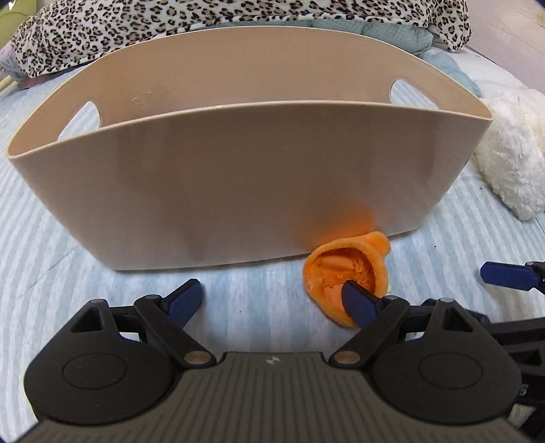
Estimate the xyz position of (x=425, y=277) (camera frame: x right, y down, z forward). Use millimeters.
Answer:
(118, 43, 168)

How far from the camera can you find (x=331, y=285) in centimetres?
14.5

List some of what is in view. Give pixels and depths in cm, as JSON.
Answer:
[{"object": "beige bin", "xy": [221, 177], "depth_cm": 9.5}, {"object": "orange plush toy", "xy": [344, 269], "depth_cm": 14.5}]

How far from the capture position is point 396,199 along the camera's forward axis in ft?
0.436

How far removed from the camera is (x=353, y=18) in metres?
0.461

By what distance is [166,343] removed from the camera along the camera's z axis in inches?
2.54

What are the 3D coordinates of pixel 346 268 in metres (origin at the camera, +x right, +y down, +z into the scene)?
(0.043, 0.028, 0.145)

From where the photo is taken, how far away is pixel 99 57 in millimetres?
451

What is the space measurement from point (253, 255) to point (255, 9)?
0.592 m

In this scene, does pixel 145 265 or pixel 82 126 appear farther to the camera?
pixel 82 126

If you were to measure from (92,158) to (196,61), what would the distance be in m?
0.198

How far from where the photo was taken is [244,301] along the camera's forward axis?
0.153 m

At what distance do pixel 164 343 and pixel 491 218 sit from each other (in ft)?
1.040

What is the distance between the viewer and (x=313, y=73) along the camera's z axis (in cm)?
24.5

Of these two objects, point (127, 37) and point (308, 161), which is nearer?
point (308, 161)

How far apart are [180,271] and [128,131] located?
0.369 ft

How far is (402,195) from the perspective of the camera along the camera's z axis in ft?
0.430

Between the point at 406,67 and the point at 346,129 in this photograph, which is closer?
the point at 346,129
